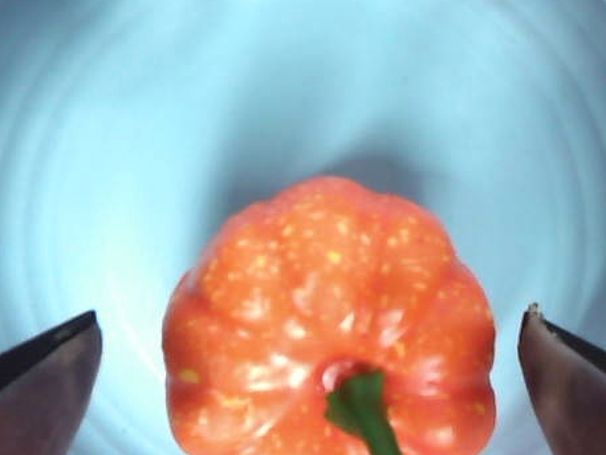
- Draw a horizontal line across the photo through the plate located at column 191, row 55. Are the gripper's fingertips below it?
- Yep.
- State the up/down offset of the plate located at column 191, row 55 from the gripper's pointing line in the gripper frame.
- Move 5.2 cm up.
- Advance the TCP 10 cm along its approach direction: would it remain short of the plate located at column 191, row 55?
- nope
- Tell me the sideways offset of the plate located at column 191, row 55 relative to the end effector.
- Should be 3.5 cm to the left.
